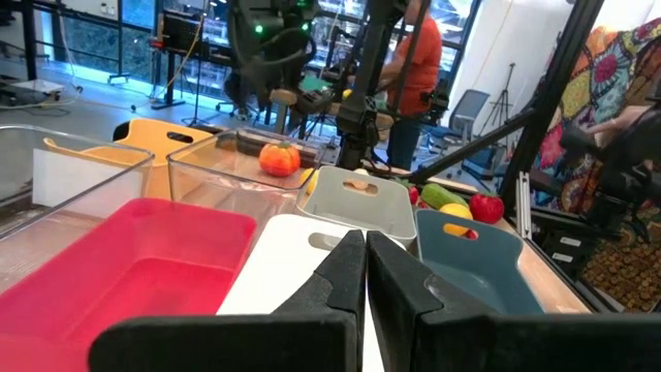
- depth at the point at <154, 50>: 3671 millimetres
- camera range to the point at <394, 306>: 72 millimetres
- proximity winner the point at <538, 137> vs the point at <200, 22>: the point at <538, 137>
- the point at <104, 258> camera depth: 292 millimetres
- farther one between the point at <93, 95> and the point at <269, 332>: the point at <93, 95>
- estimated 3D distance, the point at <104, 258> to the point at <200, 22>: 3710 millimetres
